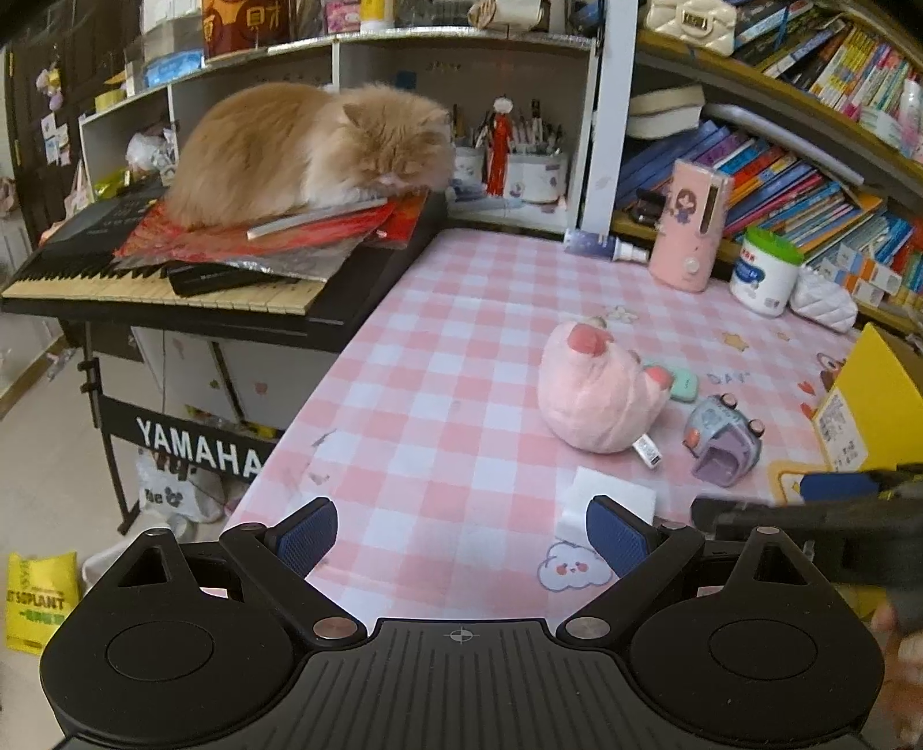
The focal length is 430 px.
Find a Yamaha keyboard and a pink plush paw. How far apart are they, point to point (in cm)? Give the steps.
Yamaha keyboard: pixel (106, 288), depth ~ 45.5 cm
Pink plush paw: pixel (600, 393), depth ~ 24.8 cm
Gap across the image ~ 62.5 cm
Depth gap = 45.5 - 24.8 = 20.7 cm
Total distance = sqrt(gap across the image**2 + depth gap**2) = sqrt(62.5**2 + 20.7**2) = 65.8 cm
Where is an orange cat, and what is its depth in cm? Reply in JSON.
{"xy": [300, 150], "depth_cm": 43.9}
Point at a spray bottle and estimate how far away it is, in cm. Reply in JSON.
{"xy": [600, 246], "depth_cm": 54.5}
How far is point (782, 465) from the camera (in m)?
0.288
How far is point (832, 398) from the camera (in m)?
0.299
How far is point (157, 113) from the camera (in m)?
0.747
